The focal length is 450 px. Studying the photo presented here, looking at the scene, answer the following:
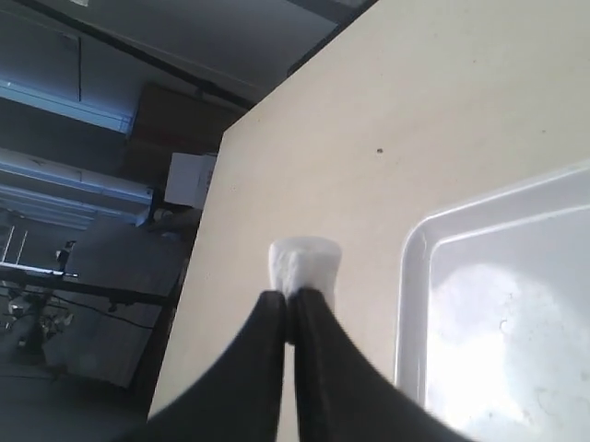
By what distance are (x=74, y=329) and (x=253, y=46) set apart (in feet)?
4.795

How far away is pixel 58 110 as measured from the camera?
252.4 cm

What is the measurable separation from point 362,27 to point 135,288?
1.756 m

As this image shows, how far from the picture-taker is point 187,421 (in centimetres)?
6.2

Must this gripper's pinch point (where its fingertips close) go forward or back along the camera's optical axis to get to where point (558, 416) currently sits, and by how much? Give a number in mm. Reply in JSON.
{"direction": "forward", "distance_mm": 75}

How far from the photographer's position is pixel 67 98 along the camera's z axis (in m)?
2.425

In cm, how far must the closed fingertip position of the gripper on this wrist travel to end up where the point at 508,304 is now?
15.8

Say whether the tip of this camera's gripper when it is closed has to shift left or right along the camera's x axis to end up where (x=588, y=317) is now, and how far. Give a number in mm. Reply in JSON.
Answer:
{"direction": "right", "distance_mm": 127}

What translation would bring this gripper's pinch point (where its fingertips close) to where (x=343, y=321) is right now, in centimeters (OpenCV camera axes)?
(4.1, 6.5, 24.7)

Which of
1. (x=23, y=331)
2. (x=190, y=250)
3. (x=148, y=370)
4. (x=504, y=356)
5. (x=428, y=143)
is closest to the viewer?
(x=504, y=356)

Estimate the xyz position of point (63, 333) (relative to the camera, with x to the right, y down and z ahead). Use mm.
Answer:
(-1023, 586, 2036)

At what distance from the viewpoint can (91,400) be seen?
6.390 feet

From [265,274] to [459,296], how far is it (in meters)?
0.316

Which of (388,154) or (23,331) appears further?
(23,331)

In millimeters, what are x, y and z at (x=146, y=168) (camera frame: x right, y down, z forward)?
(-718, -160, 2216)

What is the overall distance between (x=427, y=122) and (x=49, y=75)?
2296 mm

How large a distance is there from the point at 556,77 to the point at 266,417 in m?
0.259

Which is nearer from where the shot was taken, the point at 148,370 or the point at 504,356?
the point at 504,356

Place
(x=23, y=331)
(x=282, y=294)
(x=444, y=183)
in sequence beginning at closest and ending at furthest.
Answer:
1. (x=282, y=294)
2. (x=444, y=183)
3. (x=23, y=331)

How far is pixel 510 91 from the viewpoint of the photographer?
28.0cm

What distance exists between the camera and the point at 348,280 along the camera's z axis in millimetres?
377

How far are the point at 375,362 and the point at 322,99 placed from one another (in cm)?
32.5

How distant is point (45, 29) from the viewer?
178.8cm

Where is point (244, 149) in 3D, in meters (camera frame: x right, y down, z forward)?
(-0.088, -0.094, 0.812)

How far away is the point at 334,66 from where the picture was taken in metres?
0.538

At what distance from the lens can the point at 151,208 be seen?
7.260 feet

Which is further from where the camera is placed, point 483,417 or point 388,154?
point 388,154
